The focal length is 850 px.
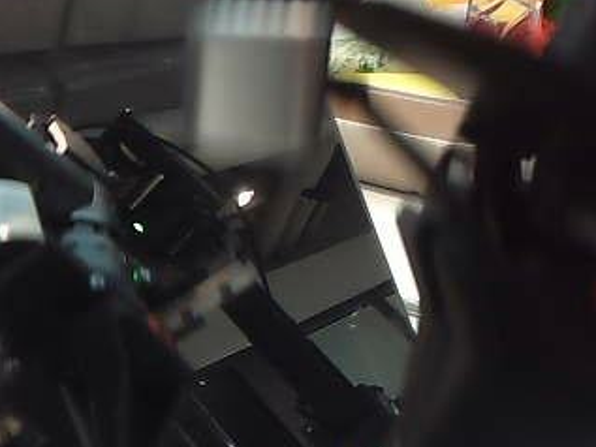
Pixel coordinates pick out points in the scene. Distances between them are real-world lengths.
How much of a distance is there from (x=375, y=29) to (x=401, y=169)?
472mm

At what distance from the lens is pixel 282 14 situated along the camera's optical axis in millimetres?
165

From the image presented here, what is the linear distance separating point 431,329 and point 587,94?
2.28 inches

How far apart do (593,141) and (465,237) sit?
3.1 cm

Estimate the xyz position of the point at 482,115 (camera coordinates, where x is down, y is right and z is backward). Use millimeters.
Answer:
(-22, 37, -184)

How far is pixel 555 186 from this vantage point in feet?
0.575

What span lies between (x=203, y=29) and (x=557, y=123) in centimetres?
7.0

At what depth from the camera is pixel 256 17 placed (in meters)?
0.165

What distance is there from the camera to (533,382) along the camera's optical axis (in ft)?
0.587

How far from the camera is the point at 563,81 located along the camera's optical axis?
0.173 m

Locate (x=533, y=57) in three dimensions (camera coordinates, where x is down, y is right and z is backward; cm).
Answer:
(-3.1, 4.4, -17.3)

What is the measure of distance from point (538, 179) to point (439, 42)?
1.33 inches

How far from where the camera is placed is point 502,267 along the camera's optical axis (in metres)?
0.177

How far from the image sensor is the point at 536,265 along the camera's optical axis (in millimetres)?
173

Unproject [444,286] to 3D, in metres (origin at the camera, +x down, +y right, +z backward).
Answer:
(0.014, 0.031, -0.188)

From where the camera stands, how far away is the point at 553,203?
174mm

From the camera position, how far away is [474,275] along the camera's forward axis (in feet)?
0.593
